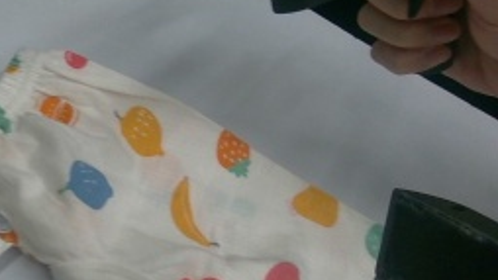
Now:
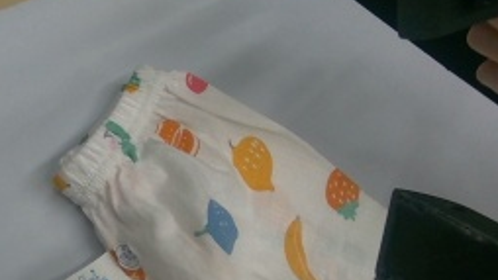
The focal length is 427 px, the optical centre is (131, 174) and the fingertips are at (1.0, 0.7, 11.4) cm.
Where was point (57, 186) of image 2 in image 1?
out of view
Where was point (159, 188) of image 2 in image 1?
[31, 156]
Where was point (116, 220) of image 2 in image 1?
out of view
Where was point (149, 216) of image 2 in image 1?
[15, 179]
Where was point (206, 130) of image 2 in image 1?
[90, 103]
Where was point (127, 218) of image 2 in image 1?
out of view
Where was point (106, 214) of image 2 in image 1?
out of view
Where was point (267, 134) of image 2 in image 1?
[153, 102]
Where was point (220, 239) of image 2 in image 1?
[84, 195]
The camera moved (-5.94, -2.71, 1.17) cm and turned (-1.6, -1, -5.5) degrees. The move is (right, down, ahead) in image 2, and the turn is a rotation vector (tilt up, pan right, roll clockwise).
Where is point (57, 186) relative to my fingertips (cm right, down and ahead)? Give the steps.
In image 1: out of view, so can't triangulate
Estimated depth ≈ 20.5 cm
Right of the camera = (x − centre x) × depth / focal length = (57 − 131) × 20.5 / 427 = -3.6 cm
Down from the camera = (y − centre y) × depth / focal length = (186 − 174) × 20.5 / 427 = 0.6 cm
From the fingertips = (right, down, depth) − fingertips = (-3.6, 0.6, 20.5) − (1.0, 0.7, 11.4) = (-4.6, -0.1, 9.1) cm
Would closing now pinch that exact spot? no
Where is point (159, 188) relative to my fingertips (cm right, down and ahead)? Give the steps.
In image 1: (31, 156)
Lens distortion: small
Corrected for the turn = (31, 156) rotated by (1.6, 1, 5.5) degrees = (41, 135)
Disparity in x = 41 − 159 = -118 px
Pixels from centre = 41 − 131 = -90 px
Depth = (focal length × move right − pixels from centre × move ahead) / disparity = (427 × (-5.94) − (-90) × 1.17) / (-118) = (-2536.38 − (-105.3)) / (-118) = -2431.08 / (-118) = 20.6 cm
Right of the camera = (x − centre x) × depth / focal length = (159 − 131) × 20.6 / 427 = 1.4 cm
Down from the camera = (y − centre y) × depth / focal length = (188 − 174) × 20.6 / 427 = 0.7 cm
From the fingertips = (right, down, depth) − fingertips = (1.4, 0.7, 20.6) − (1.0, 0.7, 11.4) = (0.4, 0.0, 9.2) cm
Would closing now pinch that exact spot? no
